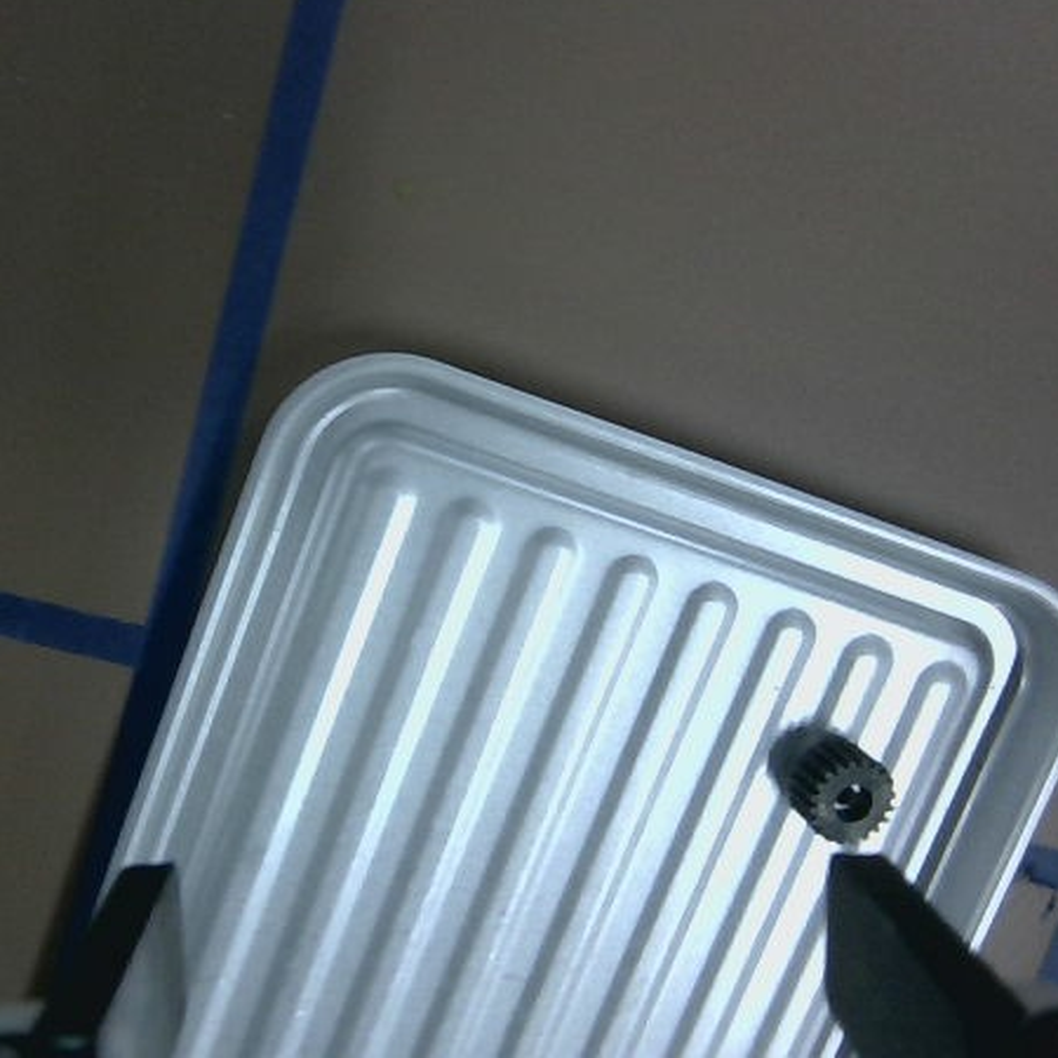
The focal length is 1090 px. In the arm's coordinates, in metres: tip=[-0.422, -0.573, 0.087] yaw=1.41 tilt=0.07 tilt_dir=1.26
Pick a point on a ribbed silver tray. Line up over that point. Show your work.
Ribbed silver tray: at (466, 809)
Going straight down, the gripper lands at: (443, 710)
Error right in the picture ≈ 0.005 m
Error up in the picture ≈ -0.025 m
Picture right, in the arm's axes = (cos(yaw), sin(yaw)) = (cos(1.41), sin(1.41)) = (0.160, 0.987)
Picture up, in the arm's axes = (-sin(yaw), cos(yaw)) = (-0.987, 0.160)
Move = error right × picture right + error up × picture up = 0.005 × (0.160, 0.987) + (-0.025) × (-0.987, 0.160) = (0.025, 0.001) m
New position = tip + move = (-0.422, -0.573) + (0.025, 0.001) = (-0.397, -0.572) m
Distance to move = √(0.025² + 0.001²) = 0.025 m
Lined up to begin with (within 0.02 m)? 0.025 ≥ 0.02, so no
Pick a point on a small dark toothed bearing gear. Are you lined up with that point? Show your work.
Small dark toothed bearing gear: at (831, 781)
Going straight down, the gripper lands at: (443, 710)
Error right in the picture ≈ 0.087 m
Error up in the picture ≈ -0.016 m
Picture right, in the arm's axes = (cos(yaw), sin(yaw)) = (cos(1.41), sin(1.41)) = (0.160, 0.987)
Picture up, in the arm's axes = (-sin(yaw), cos(yaw)) = (-0.987, 0.160)
Move = error right × picture right + error up × picture up = 0.087 × (0.160, 0.987) + (-0.016) × (-0.987, 0.160) = (0.030, 0.083) m
New position = tip + move = (-0.422, -0.573) + (0.030, 0.083) = (-0.392, -0.490) m
Distance to move = √(0.030² + 0.083²) = 0.088 m
Lined up (within 0.02 m)? 0.088 ≥ 0.02, so no
